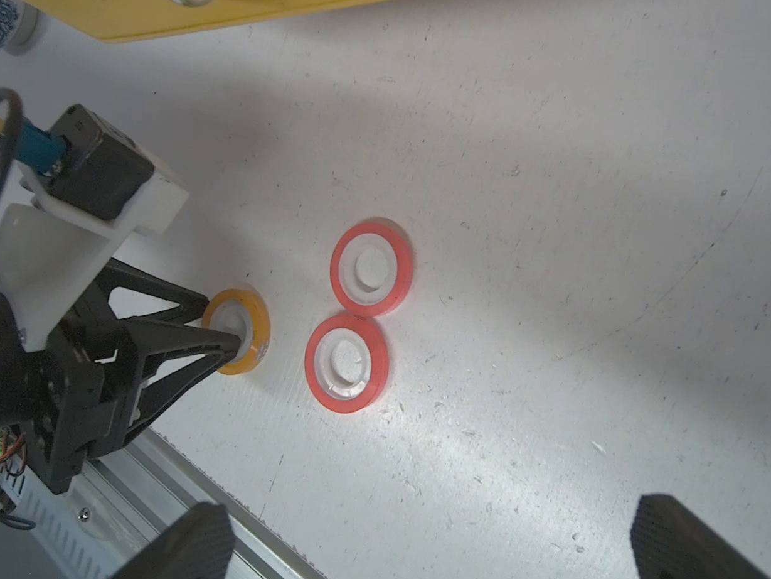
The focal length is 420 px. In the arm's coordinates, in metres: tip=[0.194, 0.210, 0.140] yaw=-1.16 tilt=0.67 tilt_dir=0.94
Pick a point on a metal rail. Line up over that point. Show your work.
Metal rail: at (162, 486)
Going straight down, the gripper lands at: (502, 404)
Error right in the picture: about -0.236 m
Error up in the picture: about -0.072 m
Picture right, in the arm's axes = (cos(yaw), sin(yaw)) = (cos(-1.16), sin(-1.16)) = (0.399, -0.917)
Picture up, in the arm's axes = (-sin(yaw), cos(yaw)) = (0.917, 0.399)
Move = error right * picture right + error up * picture up = -0.236 * (0.399, -0.917) + (-0.072) * (0.917, 0.399) = (-0.160, 0.188) m
New position = tip + move = (0.194, 0.210) + (-0.160, 0.188) = (0.034, 0.398) m
Distance to move = sqrt((-0.160)^2 + 0.188^2) = 0.247 m
Already lined up (within 0.02 m)? 0.247 >= 0.02, so no
